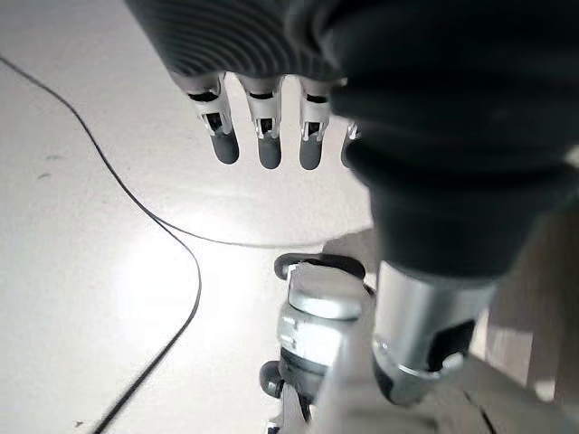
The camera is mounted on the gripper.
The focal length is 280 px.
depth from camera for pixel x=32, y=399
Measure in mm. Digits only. 641
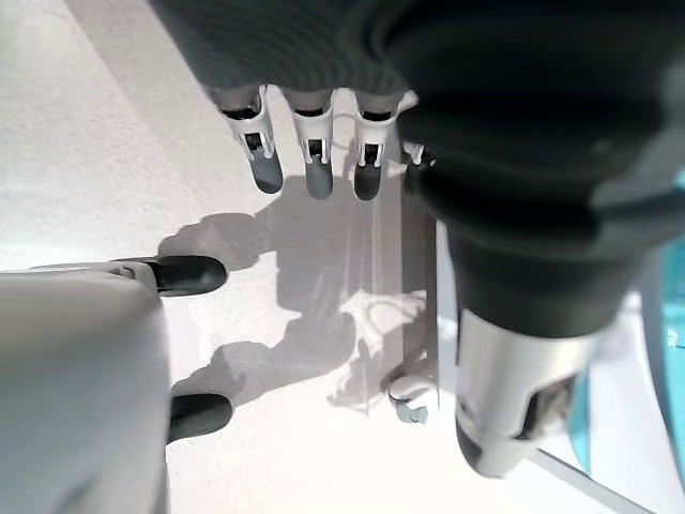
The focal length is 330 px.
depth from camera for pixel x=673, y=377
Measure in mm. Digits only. 310
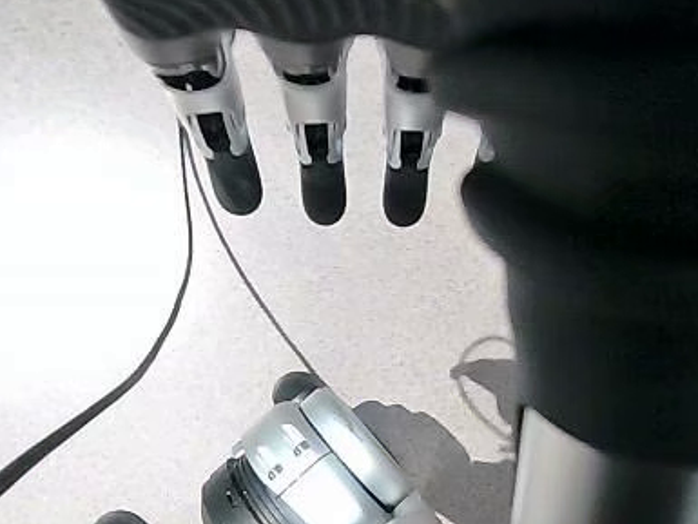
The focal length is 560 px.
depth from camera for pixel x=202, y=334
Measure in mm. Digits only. 625
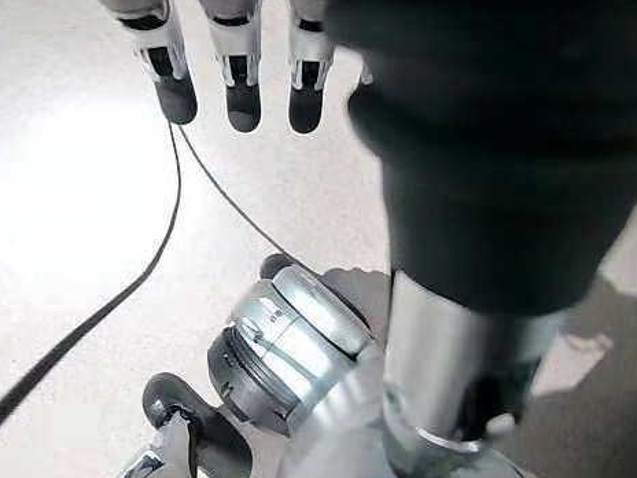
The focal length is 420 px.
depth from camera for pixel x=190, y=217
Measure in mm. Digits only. 615
